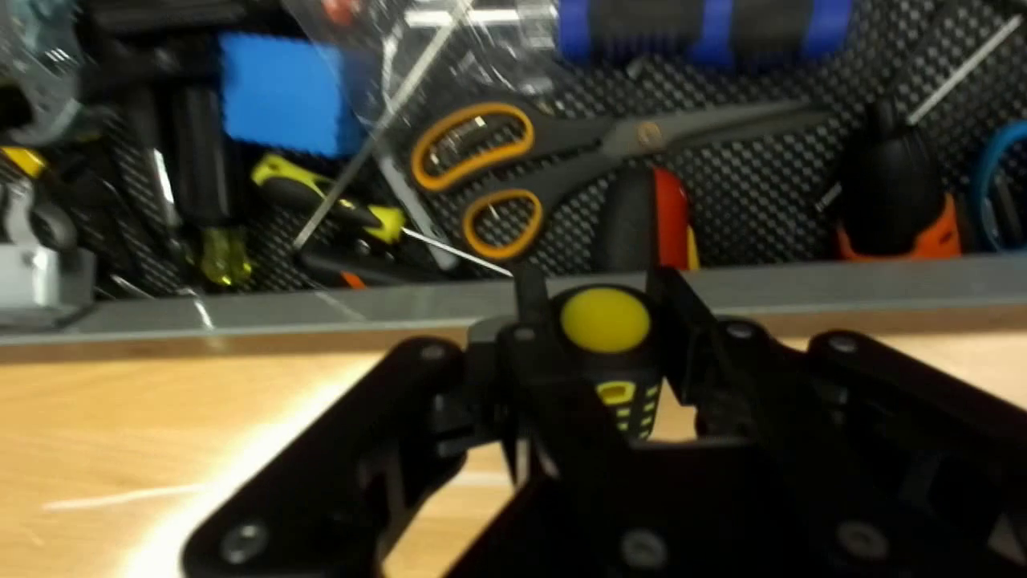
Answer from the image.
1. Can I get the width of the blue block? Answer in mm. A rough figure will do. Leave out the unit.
65
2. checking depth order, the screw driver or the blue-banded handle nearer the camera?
screw driver
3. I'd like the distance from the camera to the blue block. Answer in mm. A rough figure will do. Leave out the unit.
300
